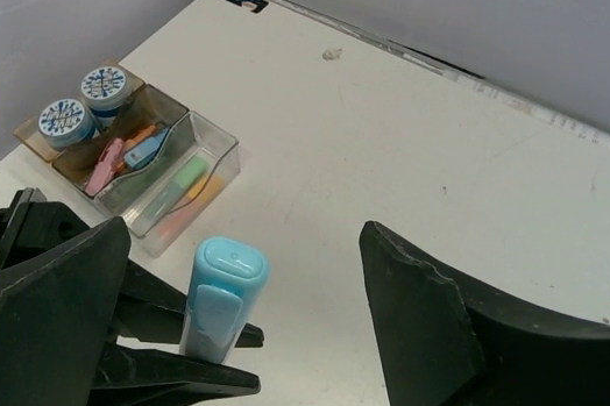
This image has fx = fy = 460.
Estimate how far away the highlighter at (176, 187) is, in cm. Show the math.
Actual size ≈ 12.2 cm
Edge pixels: (136, 232), (202, 160)
Size in pixels = sqrt((202 - 136)^2 + (232 - 160)^2) = 98 px
Depth = focal length * actual size / size in pixels = 460 * 12.2 / 98 = 57.3 cm
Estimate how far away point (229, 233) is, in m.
0.54
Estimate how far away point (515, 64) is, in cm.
61.6
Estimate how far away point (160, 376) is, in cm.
18.6
